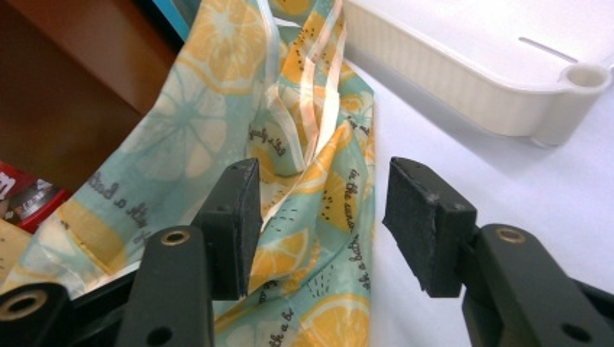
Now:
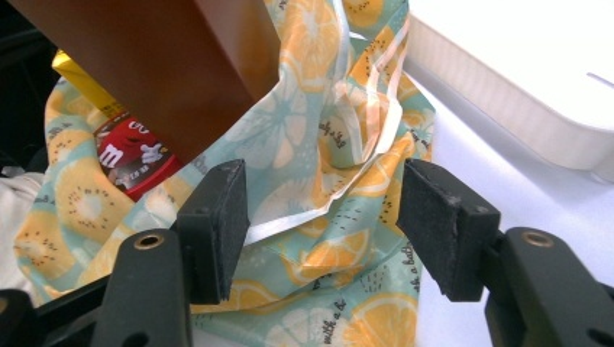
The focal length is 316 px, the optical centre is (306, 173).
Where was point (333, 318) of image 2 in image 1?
[281, 331]
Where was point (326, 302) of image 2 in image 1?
[273, 314]
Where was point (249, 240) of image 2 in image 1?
hidden
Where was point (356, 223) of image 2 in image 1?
[294, 223]
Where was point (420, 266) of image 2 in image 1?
[371, 262]
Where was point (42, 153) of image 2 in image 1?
out of view
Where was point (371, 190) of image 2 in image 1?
[308, 186]
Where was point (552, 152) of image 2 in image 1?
[491, 121]
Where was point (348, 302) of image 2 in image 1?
[295, 311]
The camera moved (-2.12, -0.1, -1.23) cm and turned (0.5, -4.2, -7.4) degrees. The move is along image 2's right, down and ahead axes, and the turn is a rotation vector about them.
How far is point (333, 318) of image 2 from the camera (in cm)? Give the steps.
Match in image 1: (281, 331)
Lens distortion: small
With the camera's turn undone = (281, 331) rotated by (-0.5, 4.2, 7.4) degrees = (284, 331)
Shift in x = 284 − 333 = -49 px
Pixels from centre = 284 − 306 = -22 px
Depth = (focal length × move right − pixels from centre × move ahead) / shift = (316 × (-2.12) − (-22) × (-1.23)) / (-49) = (-669.92 − 27.06) / (-49) = -696.98 / (-49) = 14.2 cm
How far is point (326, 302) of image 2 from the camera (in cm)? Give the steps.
Match in image 1: (273, 314)
Lens distortion: small
With the camera's turn undone = (273, 314) rotated by (-0.5, 4.2, 7.4) degrees = (278, 312)
Shift in x = 278 − 326 = -48 px
Pixels from centre = 278 − 306 = -28 px
Depth = (focal length × move right − pixels from centre × move ahead) / shift = (316 × (-2.12) − (-28) × (-1.23)) / (-48) = (-669.92 − 34.44) / (-48) = -704.36 / (-48) = 14.7 cm
